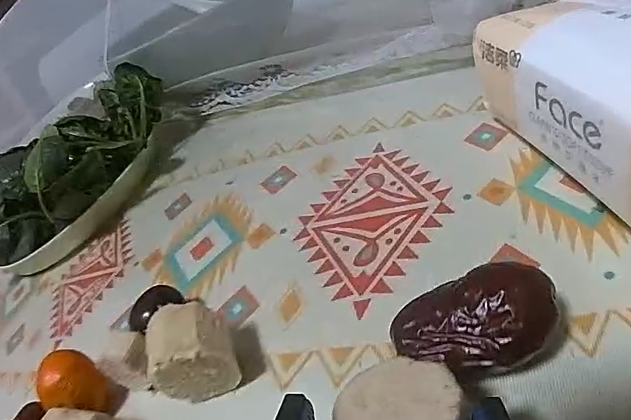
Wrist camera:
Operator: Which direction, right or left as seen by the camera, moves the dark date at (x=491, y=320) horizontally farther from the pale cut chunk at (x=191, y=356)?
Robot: right
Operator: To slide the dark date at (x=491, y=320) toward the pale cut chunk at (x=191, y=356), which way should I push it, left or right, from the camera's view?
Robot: left
